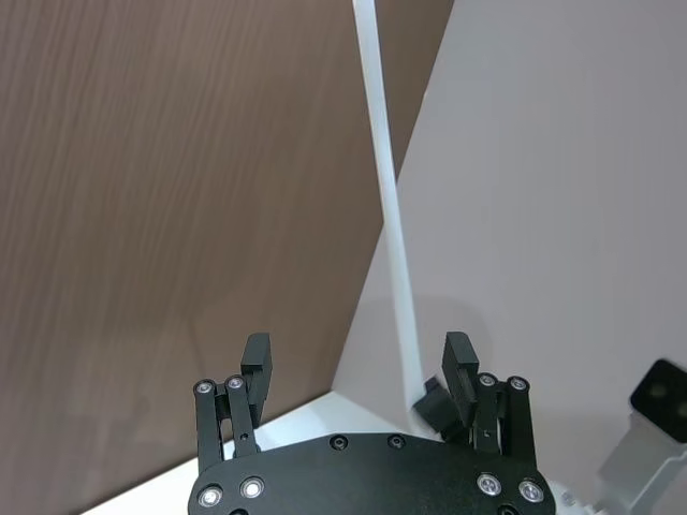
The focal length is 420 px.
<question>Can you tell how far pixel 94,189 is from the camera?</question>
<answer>Around 31.5 centimeters.</answer>
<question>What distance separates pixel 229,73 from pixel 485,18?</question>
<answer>Around 41.9 centimeters.</answer>
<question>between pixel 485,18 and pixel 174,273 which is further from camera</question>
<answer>Pixel 485,18.</answer>
